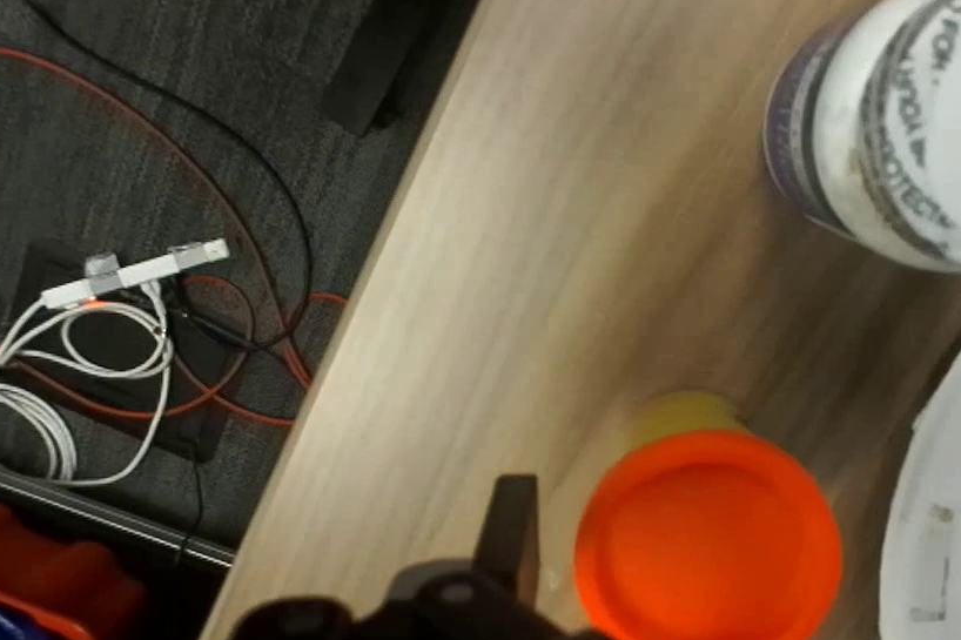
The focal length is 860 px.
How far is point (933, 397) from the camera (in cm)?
18.9
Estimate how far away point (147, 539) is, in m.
1.296
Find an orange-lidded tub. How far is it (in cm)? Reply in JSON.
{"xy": [707, 554], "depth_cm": 16.5}
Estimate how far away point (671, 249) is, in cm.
20.0
